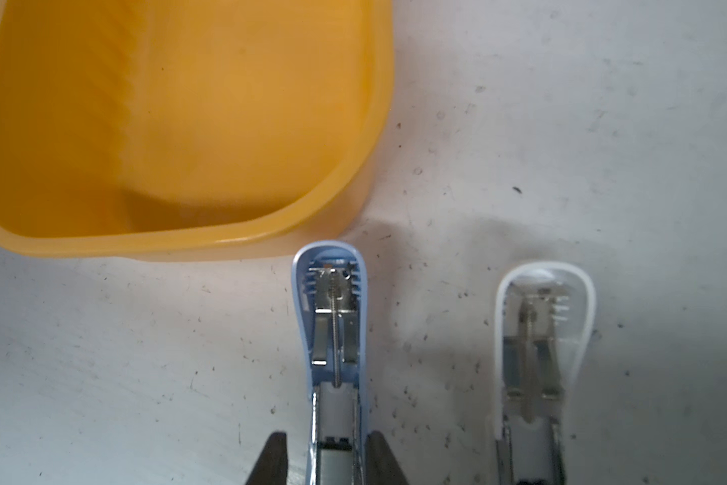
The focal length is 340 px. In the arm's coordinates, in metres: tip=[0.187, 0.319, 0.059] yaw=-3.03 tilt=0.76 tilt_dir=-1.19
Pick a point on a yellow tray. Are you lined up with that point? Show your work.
Yellow tray: at (168, 243)
Going straight down, the gripper lands at: (345, 422)
Offset right in the picture ≈ -0.042 m
Offset up in the picture ≈ 0.053 m
Picture right, in the arm's axes = (cos(yaw), sin(yaw)) = (cos(-3.03), sin(-3.03)) = (-0.994, -0.111)
Picture up, in the arm's axes = (-sin(yaw), cos(yaw)) = (0.111, -0.994)
Move = offset right × picture right + offset up × picture up = -0.042 × (-0.994, -0.111) + 0.053 × (0.111, -0.994) = (0.048, -0.048) m
New position = tip + move = (0.187, 0.319) + (0.048, -0.048) = (0.235, 0.271) m
Distance to move = √(0.048² + (-0.048)²) = 0.068 m
Lined up (within 0.02 m)? 0.068 ≥ 0.02, so no
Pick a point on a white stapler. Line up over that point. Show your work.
White stapler: at (533, 376)
Going straight down, the gripper lands at: (345, 422)
Offset right in the picture ≈ 0.065 m
Offset up in the picture ≈ 0.016 m
Picture right, in the arm's axes = (cos(yaw), sin(yaw)) = (cos(-3.03), sin(-3.03)) = (-0.994, -0.111)
Picture up, in the arm's axes = (-sin(yaw), cos(yaw)) = (0.111, -0.994)
Move = offset right × picture right + offset up × picture up = 0.065 × (-0.994, -0.111) + 0.016 × (0.111, -0.994) = (-0.063, -0.023) m
New position = tip + move = (0.187, 0.319) + (-0.063, -0.023) = (0.124, 0.296) m
Distance to move = √((-0.063)² + (-0.023)²) = 0.067 m
Lined up before the move (within 0.02 m)? 0.067 ≥ 0.02, so no
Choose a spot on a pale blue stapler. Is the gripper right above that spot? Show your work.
Pale blue stapler: at (332, 355)
Going straight down, the gripper lands at: (345, 422)
Offset right in the picture ≈ -0.004 m
Offset up in the picture ≈ 0.023 m
Picture right, in the arm's axes = (cos(yaw), sin(yaw)) = (cos(-3.03), sin(-3.03)) = (-0.994, -0.111)
Picture up, in the arm's axes = (-sin(yaw), cos(yaw)) = (0.111, -0.994)
Move = offset right × picture right + offset up × picture up = -0.004 × (-0.994, -0.111) + 0.023 × (0.111, -0.994) = (0.007, -0.022) m
New position = tip + move = (0.187, 0.319) + (0.007, -0.022) = (0.194, 0.297) m
Distance to move = √(0.007² + (-0.022)²) = 0.023 m
Lined up (within 0.02 m)? 0.023 ≥ 0.02, so no
